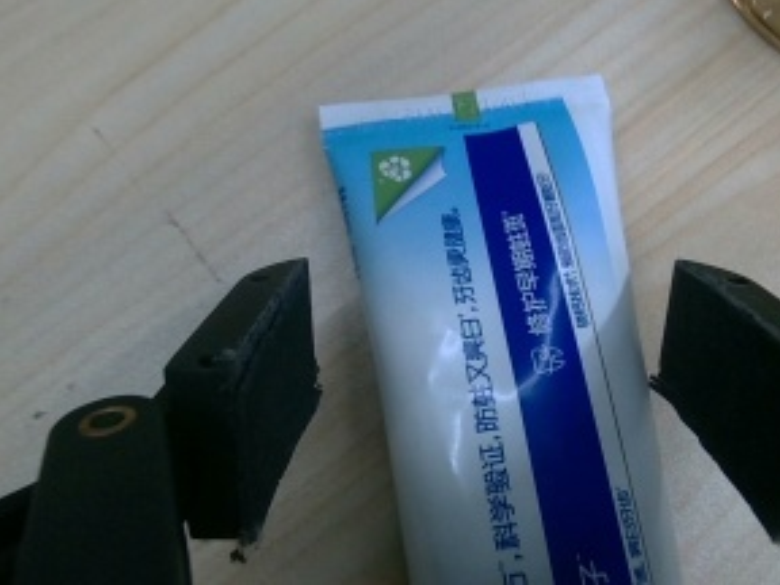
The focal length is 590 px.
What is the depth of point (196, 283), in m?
0.119
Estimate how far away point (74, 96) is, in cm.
12.8
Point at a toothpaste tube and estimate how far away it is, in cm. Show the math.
Position in the image: (502, 342)
Edge pixels: (375, 363), (634, 324)
Span in pixels = sqrt((634 - 375)^2 + (363 - 324)^2) = 262 px
True span: about 4.4 cm
Depth = focal length * true span / span in pixels = 590 * 4.4 / 262 = 9.9 cm
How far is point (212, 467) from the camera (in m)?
0.068
